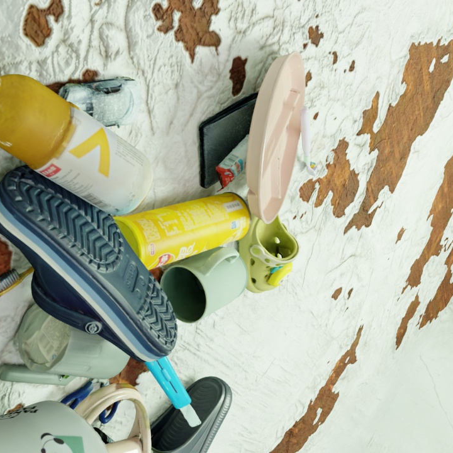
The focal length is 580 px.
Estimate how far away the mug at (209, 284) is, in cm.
79.3
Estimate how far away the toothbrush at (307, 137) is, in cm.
88.7
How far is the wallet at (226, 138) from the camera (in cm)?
77.1
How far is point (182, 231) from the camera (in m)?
0.68
